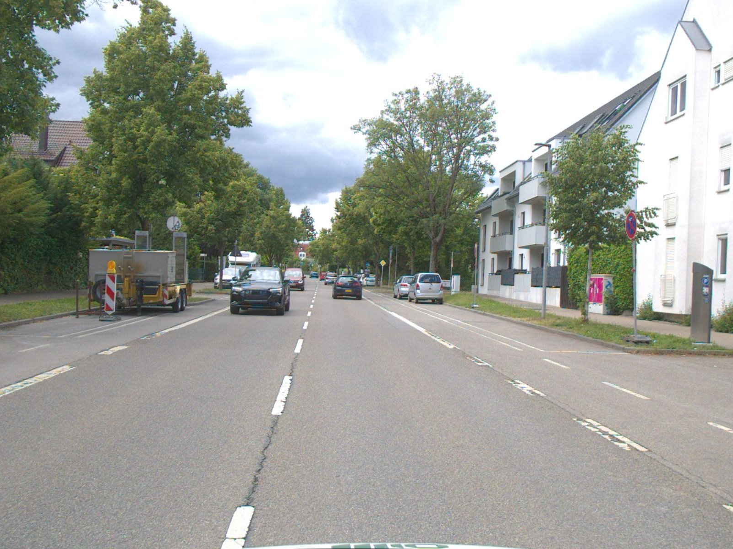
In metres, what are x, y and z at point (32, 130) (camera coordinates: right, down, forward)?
(-8.73, -3.59, 19.11)

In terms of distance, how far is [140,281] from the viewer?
23.5 metres

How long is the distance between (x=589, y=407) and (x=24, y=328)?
14.5 m

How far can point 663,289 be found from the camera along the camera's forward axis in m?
26.5

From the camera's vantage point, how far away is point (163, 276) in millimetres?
23843

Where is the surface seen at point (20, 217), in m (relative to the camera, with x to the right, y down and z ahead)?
(-12.06, -1.90, 25.57)

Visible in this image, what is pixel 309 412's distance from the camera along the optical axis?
8.28 metres

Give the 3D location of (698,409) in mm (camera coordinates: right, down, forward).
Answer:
(4043, 1573, 9110)

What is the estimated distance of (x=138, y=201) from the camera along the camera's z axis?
3495cm

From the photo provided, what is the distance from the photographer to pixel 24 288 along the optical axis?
2949cm

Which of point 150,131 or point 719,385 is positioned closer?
point 719,385

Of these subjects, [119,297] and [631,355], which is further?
[119,297]

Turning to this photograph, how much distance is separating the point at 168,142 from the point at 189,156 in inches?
80.6

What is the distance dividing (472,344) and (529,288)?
99.2 ft

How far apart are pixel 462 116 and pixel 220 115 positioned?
24464 millimetres

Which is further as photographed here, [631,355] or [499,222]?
[499,222]

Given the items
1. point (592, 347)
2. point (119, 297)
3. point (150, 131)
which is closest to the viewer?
point (592, 347)

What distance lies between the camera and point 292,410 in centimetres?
841

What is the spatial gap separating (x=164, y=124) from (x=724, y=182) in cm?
2211

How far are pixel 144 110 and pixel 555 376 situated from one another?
24492mm

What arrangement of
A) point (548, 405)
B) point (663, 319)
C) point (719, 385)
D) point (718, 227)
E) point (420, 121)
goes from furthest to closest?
point (420, 121), point (663, 319), point (718, 227), point (719, 385), point (548, 405)

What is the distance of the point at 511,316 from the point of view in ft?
91.6

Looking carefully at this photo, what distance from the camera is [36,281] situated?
100 ft
